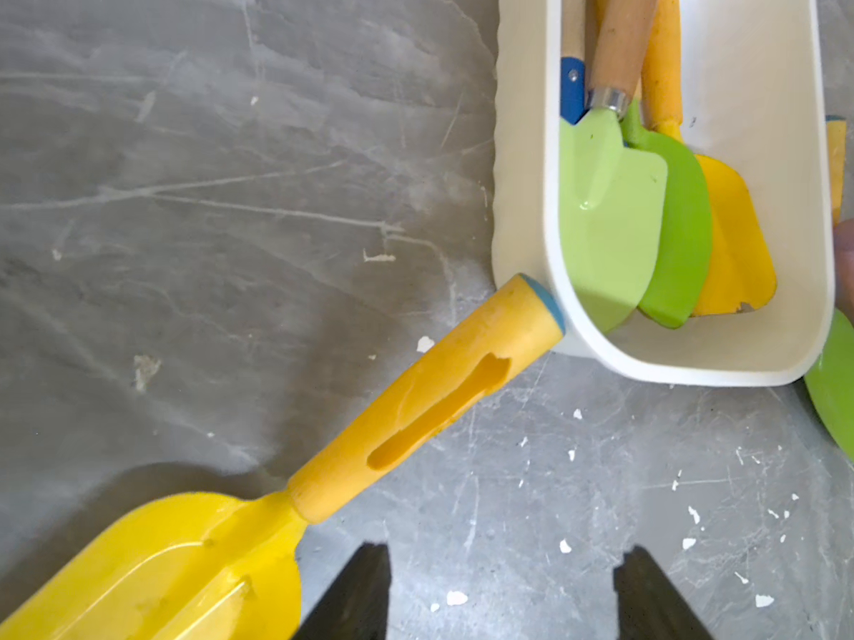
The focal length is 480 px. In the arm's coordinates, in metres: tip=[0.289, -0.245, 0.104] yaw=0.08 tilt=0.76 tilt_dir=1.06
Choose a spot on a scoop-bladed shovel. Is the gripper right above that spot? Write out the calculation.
Scoop-bladed shovel: at (337, 477)
Spot straight below the gripper: (368, 476)
Offset right in the image ≈ -0.018 m
Offset up in the image ≈ 0.006 m
Image right, in the arm's axes = (cos(yaw), sin(yaw)) = (cos(0.08), sin(0.08)) = (0.997, 0.080)
Image up, in the arm's axes = (-sin(yaw), cos(yaw)) = (-0.080, 0.997)
Move = offset right · image right + offset up · image up = -0.018 · (0.997, 0.080) + 0.006 · (-0.080, 0.997) = (-0.018, 0.005) m
New position = tip + move = (0.289, -0.245) + (-0.018, 0.005) = (0.271, -0.240) m
Length of the move = √((-0.018)² + 0.005²) = 0.019 m
Lined up (within 0.02 m)? 0.019 < 0.02, so yes
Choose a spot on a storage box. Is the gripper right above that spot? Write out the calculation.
Storage box: at (758, 35)
Spot straight below the gripper: (368, 476)
Offset right in the image ≈ 0.197 m
Offset up in the image ≈ 0.210 m
Image right, in the arm's axes = (cos(yaw), sin(yaw)) = (cos(0.08), sin(0.08)) = (0.997, 0.080)
Image up, in the arm's axes = (-sin(yaw), cos(yaw)) = (-0.080, 0.997)
Move = offset right · image right + offset up · image up = 0.197 · (0.997, 0.080) + 0.210 · (-0.080, 0.997) = (0.180, 0.225) m
New position = tip + move = (0.289, -0.245) + (0.180, 0.225) = (0.469, -0.020) m
Length of the move = √(0.180² + 0.225²) = 0.288 m
Lined up (within 0.02 m)? 0.288 ≥ 0.02, so no
